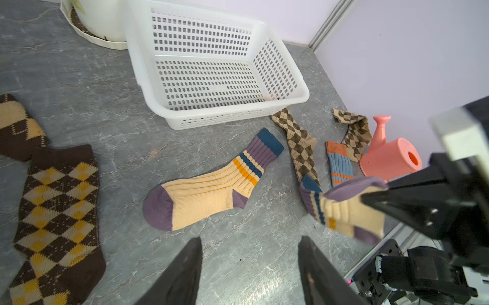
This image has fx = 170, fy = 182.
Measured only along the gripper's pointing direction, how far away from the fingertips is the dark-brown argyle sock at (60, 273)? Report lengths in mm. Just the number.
63

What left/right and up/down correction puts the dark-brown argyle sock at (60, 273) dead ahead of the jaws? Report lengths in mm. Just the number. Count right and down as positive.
-231, +136

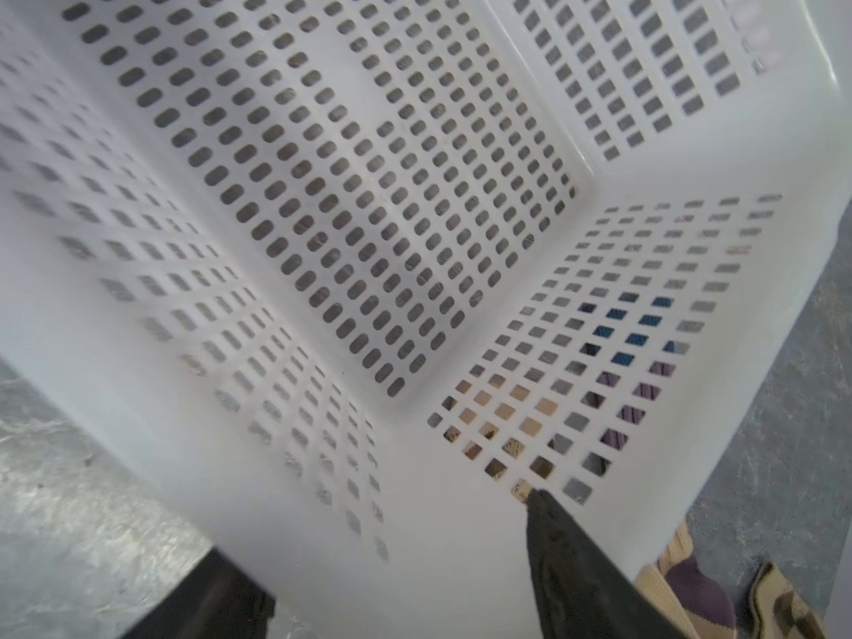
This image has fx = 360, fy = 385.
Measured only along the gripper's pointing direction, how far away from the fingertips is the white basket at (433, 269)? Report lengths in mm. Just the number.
120

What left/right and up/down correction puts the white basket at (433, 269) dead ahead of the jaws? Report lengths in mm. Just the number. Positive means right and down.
+15, -20

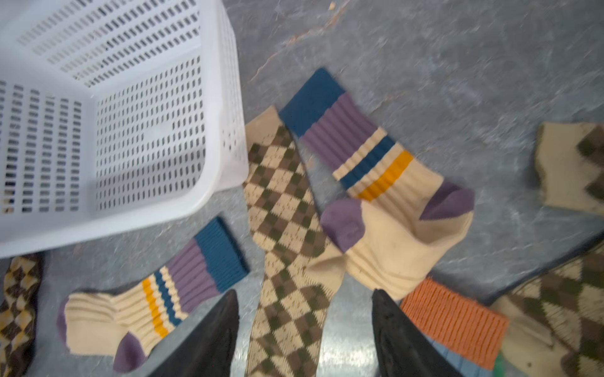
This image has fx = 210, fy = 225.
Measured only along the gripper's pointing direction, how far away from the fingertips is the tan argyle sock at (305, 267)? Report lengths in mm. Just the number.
94

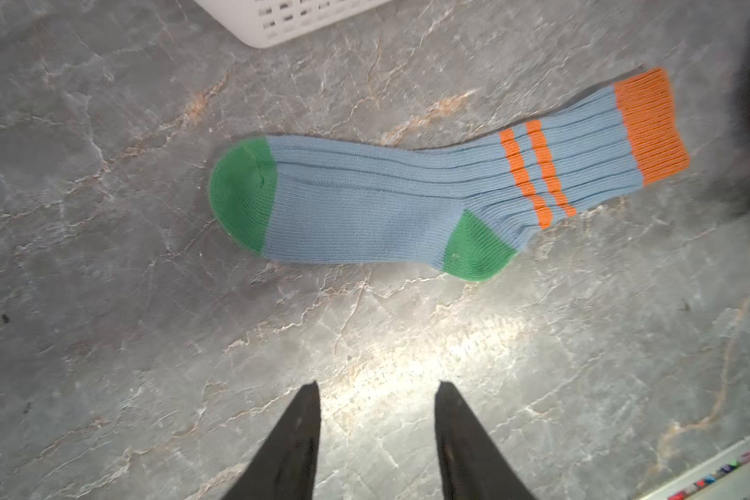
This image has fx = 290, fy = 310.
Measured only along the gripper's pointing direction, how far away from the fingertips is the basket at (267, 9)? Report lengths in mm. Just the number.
116

